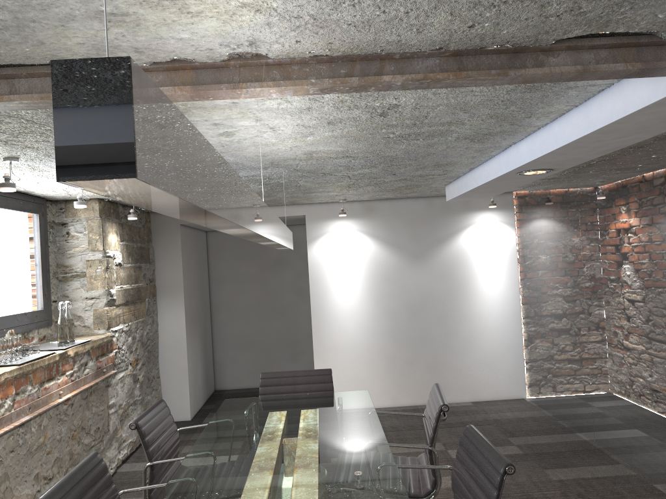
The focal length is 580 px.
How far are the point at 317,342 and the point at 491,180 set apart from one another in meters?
2.83

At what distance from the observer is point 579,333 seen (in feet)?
15.3

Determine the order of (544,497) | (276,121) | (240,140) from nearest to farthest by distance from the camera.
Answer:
(276,121) → (240,140) → (544,497)

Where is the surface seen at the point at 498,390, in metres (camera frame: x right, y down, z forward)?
(1.71, 1.46, 5.97)

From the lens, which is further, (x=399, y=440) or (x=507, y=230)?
(x=507, y=230)

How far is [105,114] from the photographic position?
1.72 ft

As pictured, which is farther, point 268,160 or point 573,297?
point 573,297

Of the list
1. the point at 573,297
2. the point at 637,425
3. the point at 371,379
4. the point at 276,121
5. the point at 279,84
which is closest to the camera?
the point at 279,84

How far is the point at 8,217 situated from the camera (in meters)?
3.90

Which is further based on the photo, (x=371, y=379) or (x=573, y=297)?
(x=371, y=379)

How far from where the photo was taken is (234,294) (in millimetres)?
7291

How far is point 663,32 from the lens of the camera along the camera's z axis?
1.72m

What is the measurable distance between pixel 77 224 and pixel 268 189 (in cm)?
153

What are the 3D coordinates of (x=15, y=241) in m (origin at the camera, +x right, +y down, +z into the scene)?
(-2.19, -0.06, 3.98)

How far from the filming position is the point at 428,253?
5.99 m

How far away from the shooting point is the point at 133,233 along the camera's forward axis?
5.30m

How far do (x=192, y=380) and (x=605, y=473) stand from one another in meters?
3.97

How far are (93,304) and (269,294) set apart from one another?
2947 mm

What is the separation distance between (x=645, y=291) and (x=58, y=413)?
12.4 feet

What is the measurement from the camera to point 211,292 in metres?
7.28

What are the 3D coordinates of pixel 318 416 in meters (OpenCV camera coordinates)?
(-0.08, 0.90, 3.12)

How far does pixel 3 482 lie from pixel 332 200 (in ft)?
12.1

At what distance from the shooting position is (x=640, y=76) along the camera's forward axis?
1.81 metres
